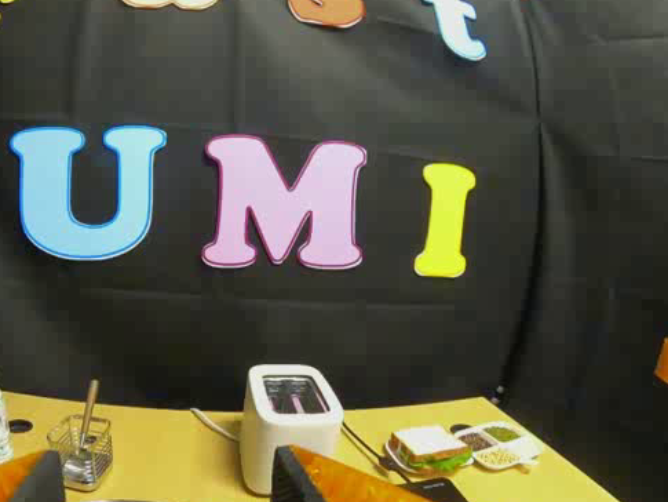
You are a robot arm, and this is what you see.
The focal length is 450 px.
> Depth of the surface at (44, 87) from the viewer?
752 millimeters
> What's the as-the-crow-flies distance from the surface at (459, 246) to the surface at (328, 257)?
384 millimeters
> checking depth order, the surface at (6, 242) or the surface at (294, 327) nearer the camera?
the surface at (6, 242)
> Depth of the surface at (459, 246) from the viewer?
1153 millimeters
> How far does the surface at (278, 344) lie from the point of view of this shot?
965 millimeters
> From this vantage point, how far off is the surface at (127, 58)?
818 millimeters
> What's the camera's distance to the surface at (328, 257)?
1003 millimeters
